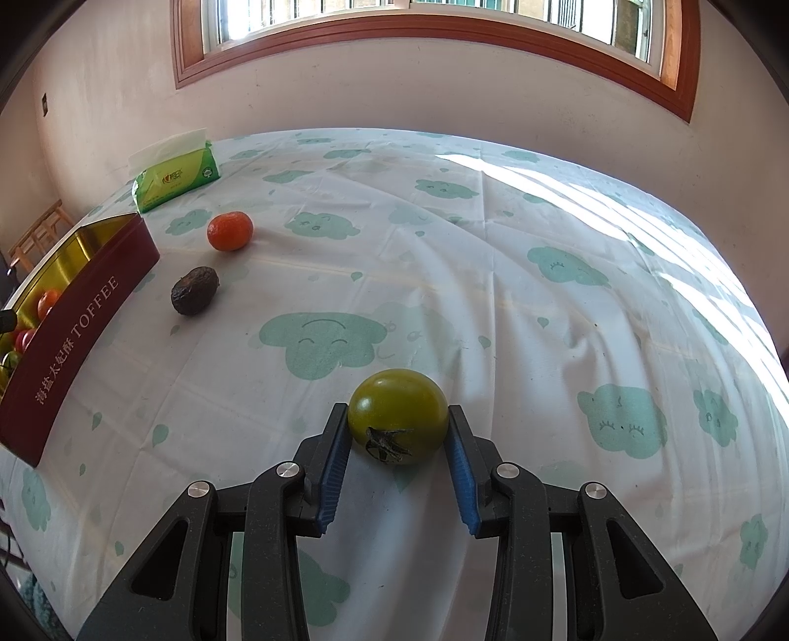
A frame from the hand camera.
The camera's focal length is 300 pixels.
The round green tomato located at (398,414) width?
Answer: about 3.6 centimetres
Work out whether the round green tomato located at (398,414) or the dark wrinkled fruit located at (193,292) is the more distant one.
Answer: the dark wrinkled fruit
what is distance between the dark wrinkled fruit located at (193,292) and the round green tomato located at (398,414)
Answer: about 14.6 centimetres
